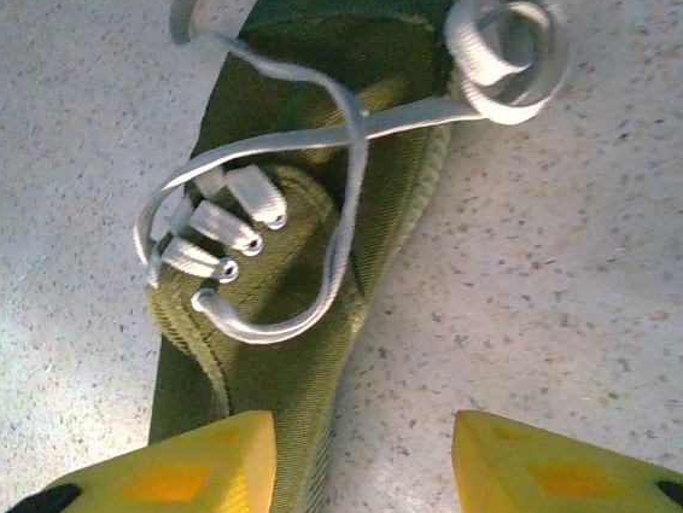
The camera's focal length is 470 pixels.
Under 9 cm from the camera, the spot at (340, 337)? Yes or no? no
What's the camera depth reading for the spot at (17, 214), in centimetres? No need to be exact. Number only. 31
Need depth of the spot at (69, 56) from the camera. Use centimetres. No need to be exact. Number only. 30
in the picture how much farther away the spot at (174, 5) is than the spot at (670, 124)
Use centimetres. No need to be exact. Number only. 11
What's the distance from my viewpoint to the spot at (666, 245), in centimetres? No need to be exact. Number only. 14
